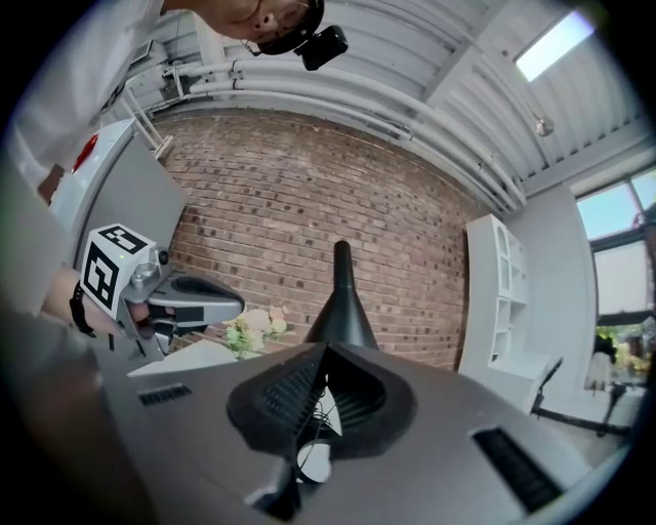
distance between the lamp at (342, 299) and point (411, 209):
110.2 centimeters
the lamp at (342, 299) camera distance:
29.2 centimeters
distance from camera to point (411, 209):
107.6 centimeters
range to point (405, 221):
103.9 centimeters
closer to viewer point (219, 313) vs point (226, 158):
Point (219, 313)
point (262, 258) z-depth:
79.1 centimeters
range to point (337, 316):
26.9 centimeters
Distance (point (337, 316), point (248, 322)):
23.6 centimeters
